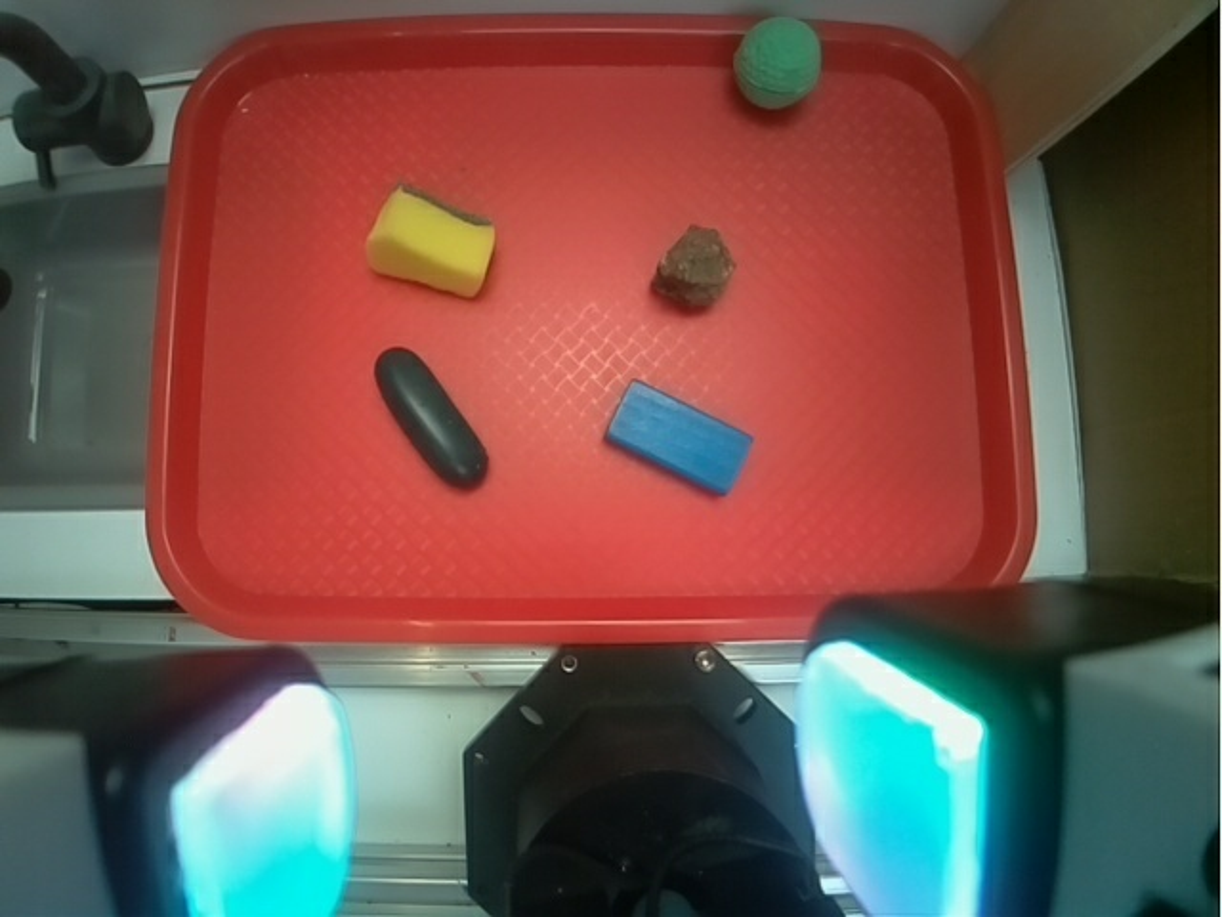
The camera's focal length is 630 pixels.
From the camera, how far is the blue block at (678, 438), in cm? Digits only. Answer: 27.0
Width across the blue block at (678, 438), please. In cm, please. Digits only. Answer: 2.9
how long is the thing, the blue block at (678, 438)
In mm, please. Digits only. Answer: 60
